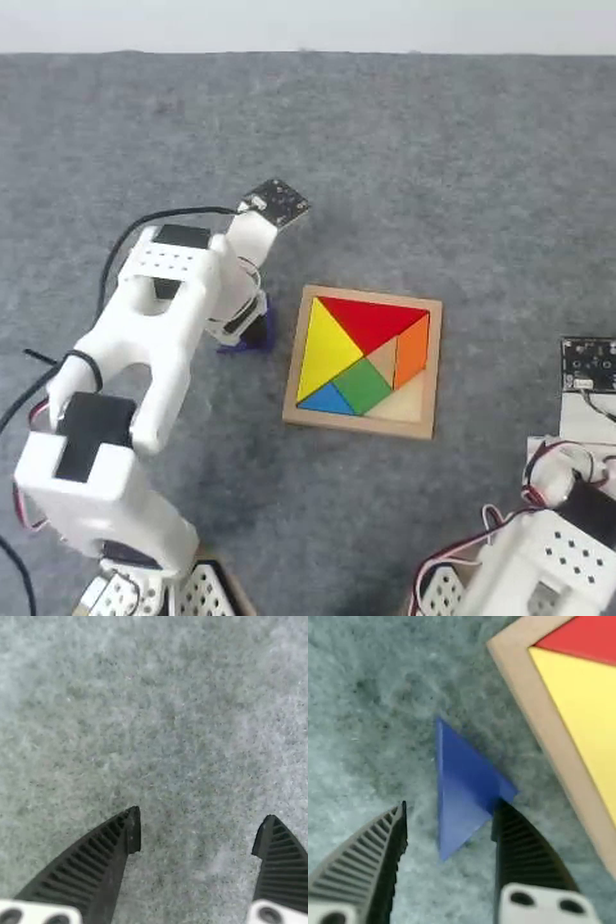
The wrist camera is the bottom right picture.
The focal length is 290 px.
The dark blue triangle near (462, 788) sits twelve centimetres from the camera.
Looking through the camera, pixel (338, 906) is about seven centimetres away.
Pixel (351, 817) has a depth from the camera of thirteen centimetres.
When pixel (531, 900) and pixel (328, 670) are compared by distance to the camera, the closer is pixel (531, 900).
